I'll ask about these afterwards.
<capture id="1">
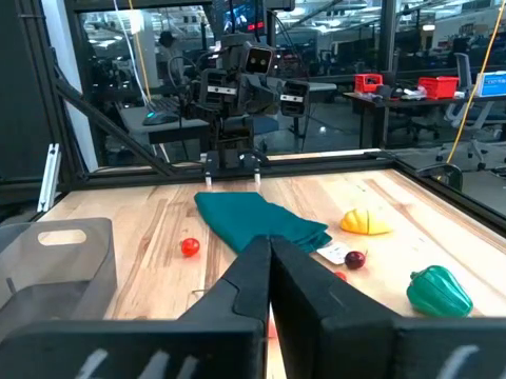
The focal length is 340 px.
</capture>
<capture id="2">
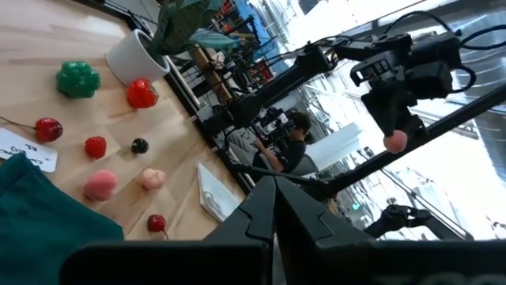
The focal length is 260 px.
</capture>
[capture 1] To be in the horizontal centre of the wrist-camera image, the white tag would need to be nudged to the left.
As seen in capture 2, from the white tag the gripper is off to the right.
